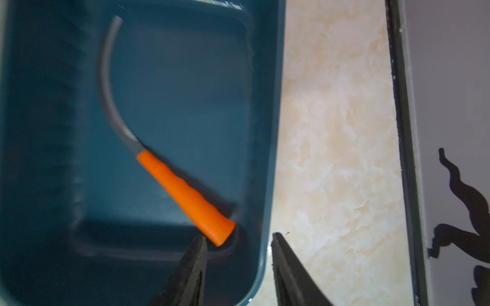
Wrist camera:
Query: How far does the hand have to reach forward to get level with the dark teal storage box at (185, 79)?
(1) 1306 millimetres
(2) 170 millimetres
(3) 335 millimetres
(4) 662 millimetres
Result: (2) 170 millimetres
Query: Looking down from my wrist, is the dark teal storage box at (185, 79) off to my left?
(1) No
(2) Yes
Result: (2) Yes
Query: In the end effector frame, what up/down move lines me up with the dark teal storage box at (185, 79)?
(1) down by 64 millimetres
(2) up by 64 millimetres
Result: (2) up by 64 millimetres
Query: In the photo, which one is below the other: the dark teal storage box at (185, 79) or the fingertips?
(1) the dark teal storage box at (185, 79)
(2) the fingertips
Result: (2) the fingertips
